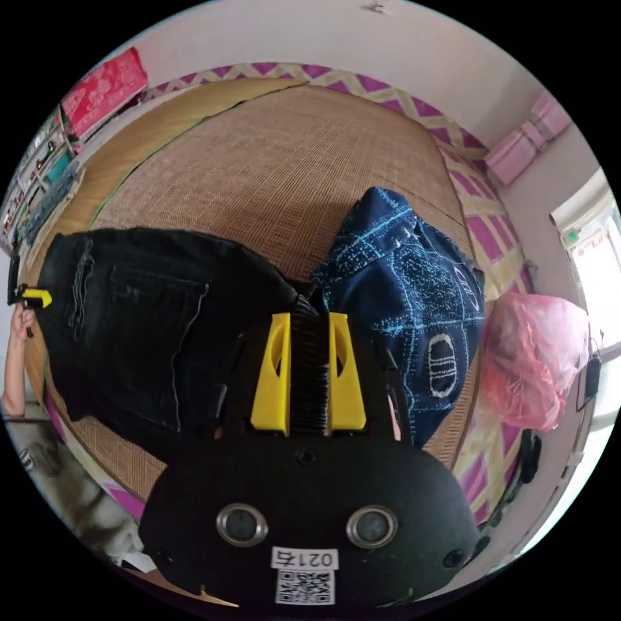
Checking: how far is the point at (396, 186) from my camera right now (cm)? 59.7 centimeters
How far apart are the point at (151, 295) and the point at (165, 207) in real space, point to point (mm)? 315 millimeters
